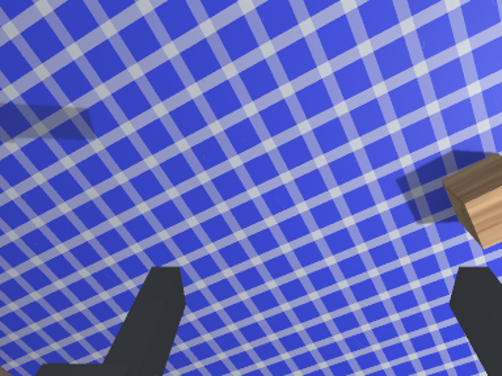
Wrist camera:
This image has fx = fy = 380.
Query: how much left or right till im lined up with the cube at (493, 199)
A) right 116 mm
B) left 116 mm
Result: A
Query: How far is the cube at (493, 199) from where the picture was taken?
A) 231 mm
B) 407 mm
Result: A
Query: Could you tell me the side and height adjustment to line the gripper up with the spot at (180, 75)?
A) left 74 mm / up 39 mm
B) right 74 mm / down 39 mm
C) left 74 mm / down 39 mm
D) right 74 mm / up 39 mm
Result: A
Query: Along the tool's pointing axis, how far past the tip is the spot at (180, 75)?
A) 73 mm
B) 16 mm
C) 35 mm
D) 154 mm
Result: D
